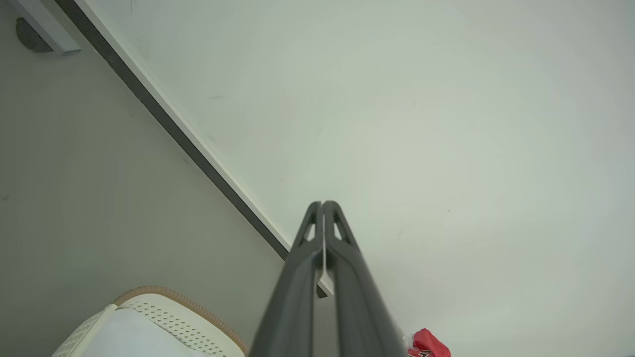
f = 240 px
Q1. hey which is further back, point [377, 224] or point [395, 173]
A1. point [377, 224]

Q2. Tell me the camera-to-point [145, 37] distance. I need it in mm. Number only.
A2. 543

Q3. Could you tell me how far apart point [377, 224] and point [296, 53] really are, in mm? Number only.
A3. 543

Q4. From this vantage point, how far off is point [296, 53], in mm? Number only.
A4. 538

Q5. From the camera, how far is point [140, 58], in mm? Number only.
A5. 570

